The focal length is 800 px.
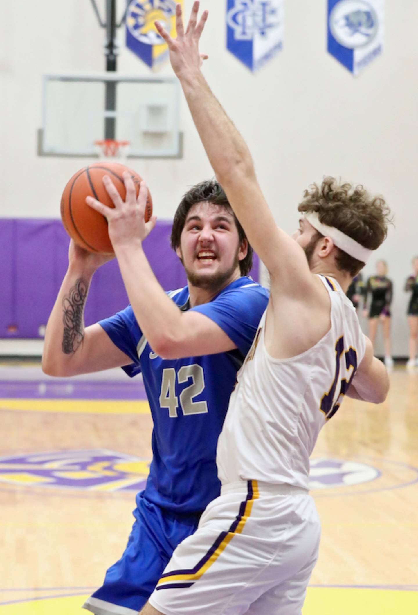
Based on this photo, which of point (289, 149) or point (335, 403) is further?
point (289, 149)

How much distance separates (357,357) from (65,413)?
313 inches

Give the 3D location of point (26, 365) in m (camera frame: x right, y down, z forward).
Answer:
(-3.59, 1.14, 15.78)

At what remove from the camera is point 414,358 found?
17.2 m

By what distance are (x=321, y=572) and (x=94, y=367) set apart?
2.40m

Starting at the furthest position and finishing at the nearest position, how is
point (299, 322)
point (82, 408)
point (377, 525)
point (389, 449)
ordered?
1. point (82, 408)
2. point (389, 449)
3. point (377, 525)
4. point (299, 322)

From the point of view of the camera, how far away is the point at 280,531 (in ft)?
7.57

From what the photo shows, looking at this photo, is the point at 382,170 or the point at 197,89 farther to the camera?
the point at 382,170

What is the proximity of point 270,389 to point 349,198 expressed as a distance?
26.7 inches

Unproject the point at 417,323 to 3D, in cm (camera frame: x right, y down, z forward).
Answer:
(438, 33, 1681)

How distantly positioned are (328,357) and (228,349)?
0.31 m

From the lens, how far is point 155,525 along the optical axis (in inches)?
108

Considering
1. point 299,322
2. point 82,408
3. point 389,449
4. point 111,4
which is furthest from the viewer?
point 111,4

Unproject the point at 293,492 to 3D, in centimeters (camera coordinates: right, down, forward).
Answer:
(25, 55, 236)

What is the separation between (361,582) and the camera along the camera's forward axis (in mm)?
4512

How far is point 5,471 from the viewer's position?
7.11 meters

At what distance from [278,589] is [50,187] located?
1517 centimetres

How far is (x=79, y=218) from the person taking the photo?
102 inches

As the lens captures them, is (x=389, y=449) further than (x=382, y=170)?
No

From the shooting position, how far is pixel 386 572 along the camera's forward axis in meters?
4.71

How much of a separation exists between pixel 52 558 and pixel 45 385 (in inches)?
315

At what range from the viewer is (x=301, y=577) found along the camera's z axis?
242cm

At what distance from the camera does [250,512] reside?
229cm
